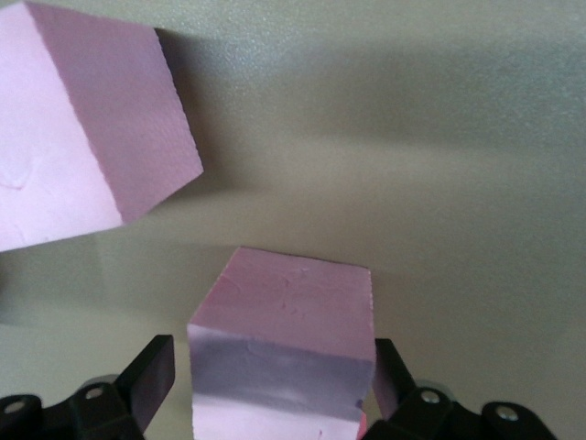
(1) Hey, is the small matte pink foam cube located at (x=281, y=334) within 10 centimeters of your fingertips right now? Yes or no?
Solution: Yes.
